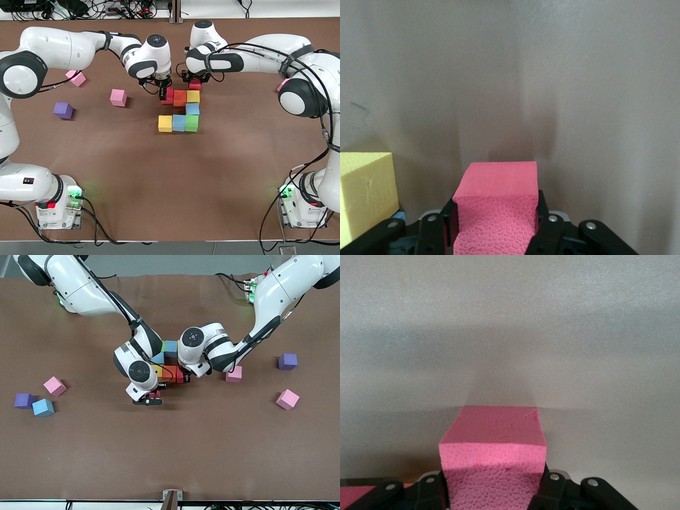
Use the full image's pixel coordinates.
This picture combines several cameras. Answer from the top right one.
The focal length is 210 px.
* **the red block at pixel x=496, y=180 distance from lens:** 5.6 inches
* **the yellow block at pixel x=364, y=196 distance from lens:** 6.7 inches
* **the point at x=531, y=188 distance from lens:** 5.1 inches
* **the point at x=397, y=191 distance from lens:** 8.3 inches
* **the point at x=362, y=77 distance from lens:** 7.6 inches
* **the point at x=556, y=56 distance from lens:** 7.0 inches
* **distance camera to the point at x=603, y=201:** 7.8 inches
